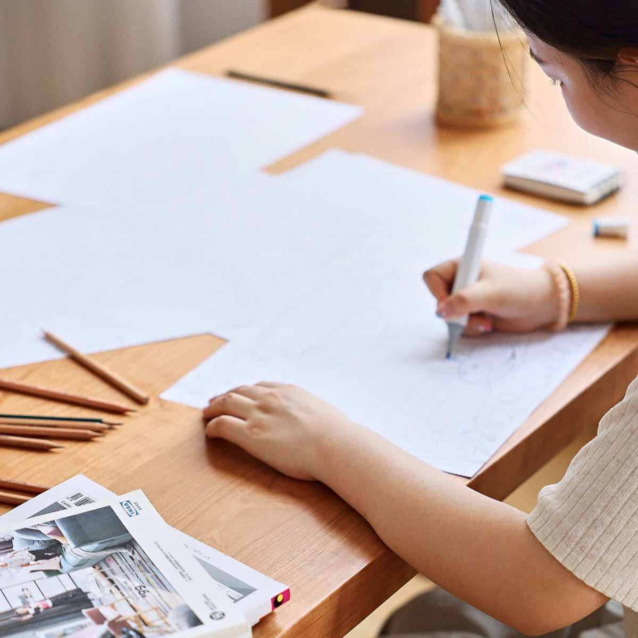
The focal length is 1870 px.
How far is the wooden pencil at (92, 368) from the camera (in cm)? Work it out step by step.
Edge pixels: (42, 332), (148, 403)
True size across the line of sight ≈ 11.3 cm
Size in pixels = √((148 − 42)² + (403 − 332)²) = 128 px
Distance = focal length × true size ÷ size in pixels = 1870 × 11.3 ÷ 128 = 165.1 cm
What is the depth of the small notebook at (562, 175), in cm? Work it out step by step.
Edge pixels: (504, 165), (618, 190)
True size across the line of sight ≈ 12.4 cm
Size in pixels = √((618 − 504)² + (190 − 165)²) = 117 px
Distance = focal length × true size ÷ size in pixels = 1870 × 12.4 ÷ 117 = 198.2 cm
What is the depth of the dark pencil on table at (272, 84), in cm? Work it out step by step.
Edge pixels: (225, 72), (331, 95)
True size across the line of sight ≈ 13.3 cm
Size in pixels = √((331 − 225)² + (95 − 72)²) = 108 px
Distance = focal length × true size ÷ size in pixels = 1870 × 13.3 ÷ 108 = 230.3 cm
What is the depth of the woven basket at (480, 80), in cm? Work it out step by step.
Edge pixels: (480, 33), (480, 129)
True size across the line of sight ≈ 11.0 cm
Size in pixels = 129 − 33 = 96 px
Distance = focal length × true size ÷ size in pixels = 1870 × 11.0 ÷ 96 = 214.3 cm
